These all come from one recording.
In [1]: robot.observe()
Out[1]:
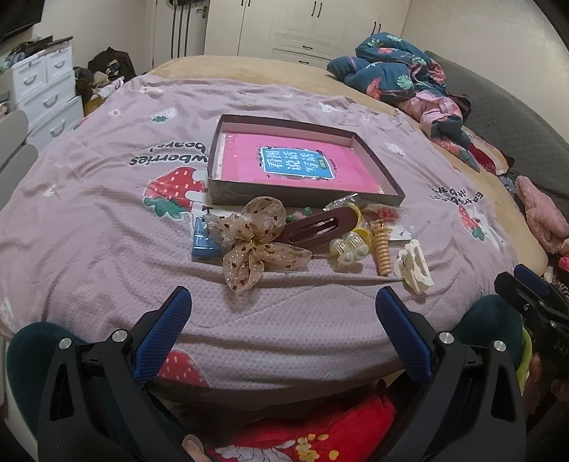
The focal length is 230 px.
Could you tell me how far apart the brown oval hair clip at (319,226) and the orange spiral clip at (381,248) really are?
about 89 millimetres

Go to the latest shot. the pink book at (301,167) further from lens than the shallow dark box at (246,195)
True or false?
true

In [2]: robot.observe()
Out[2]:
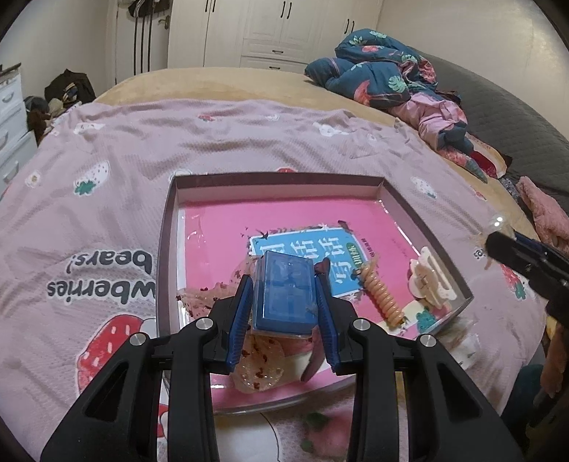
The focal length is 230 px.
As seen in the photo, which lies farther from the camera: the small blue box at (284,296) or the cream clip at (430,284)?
the cream clip

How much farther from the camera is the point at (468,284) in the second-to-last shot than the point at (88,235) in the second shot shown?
110 millimetres

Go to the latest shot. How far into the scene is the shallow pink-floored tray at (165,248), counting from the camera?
about 171 millimetres

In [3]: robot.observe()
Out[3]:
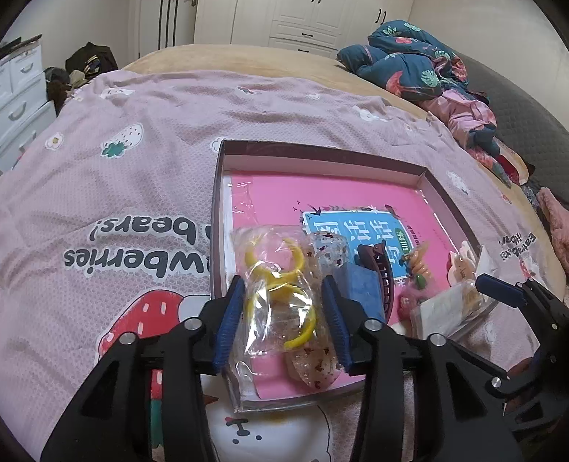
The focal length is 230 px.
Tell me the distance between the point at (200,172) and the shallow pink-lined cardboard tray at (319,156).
about 134 millimetres

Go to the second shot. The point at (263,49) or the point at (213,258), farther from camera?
the point at (263,49)

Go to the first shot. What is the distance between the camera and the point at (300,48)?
about 2006 millimetres

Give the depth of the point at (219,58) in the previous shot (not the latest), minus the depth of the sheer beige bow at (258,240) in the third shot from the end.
1567 millimetres

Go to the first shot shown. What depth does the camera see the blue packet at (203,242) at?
about 216 millimetres

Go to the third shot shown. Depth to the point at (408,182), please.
about 301 millimetres

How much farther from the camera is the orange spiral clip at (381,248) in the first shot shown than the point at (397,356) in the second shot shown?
205 millimetres

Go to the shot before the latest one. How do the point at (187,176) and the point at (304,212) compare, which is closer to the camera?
the point at (187,176)

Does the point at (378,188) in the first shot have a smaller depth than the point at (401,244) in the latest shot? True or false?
false

